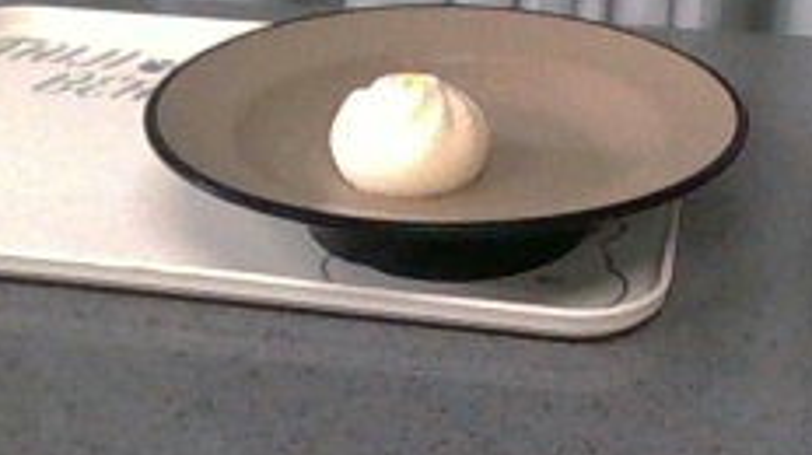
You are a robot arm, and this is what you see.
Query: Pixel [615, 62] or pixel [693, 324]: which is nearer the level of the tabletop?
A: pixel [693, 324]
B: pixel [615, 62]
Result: A
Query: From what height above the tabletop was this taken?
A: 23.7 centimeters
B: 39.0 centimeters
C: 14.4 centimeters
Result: A
